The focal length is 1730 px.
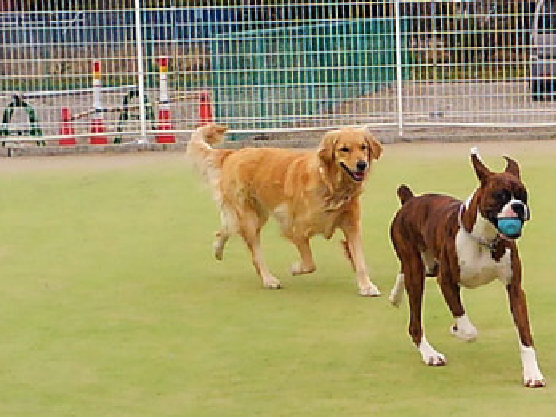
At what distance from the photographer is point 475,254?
269 inches

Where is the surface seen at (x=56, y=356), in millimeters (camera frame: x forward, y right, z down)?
(7641, -953, 645)

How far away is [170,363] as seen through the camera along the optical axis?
7446 mm

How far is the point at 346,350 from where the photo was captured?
7.63 metres

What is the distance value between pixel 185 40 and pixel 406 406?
40.9ft

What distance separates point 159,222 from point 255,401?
5.90 metres

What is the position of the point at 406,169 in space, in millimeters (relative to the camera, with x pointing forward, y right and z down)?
(15745, 1162, -359)

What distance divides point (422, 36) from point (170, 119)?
2853mm

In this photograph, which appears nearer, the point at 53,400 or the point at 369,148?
the point at 53,400

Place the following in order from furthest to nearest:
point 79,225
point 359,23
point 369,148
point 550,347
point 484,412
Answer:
point 359,23 > point 79,225 > point 369,148 > point 550,347 > point 484,412

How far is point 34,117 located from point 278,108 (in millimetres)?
2539

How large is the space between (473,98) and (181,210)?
617 cm

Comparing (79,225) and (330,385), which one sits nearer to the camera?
(330,385)

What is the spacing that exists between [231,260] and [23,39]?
27.4 feet

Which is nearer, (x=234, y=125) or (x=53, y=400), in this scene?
(x=53, y=400)

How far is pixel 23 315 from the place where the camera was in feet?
28.7

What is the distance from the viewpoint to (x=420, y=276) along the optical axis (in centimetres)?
731

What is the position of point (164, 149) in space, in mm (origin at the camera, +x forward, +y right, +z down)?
(18326, -1173, -605)

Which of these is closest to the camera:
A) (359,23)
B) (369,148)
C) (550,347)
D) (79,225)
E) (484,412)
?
(484,412)

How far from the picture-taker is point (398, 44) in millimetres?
18262

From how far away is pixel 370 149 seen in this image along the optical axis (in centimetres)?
913

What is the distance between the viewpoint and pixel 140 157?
17.6 metres

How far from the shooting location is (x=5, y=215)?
42.9 feet
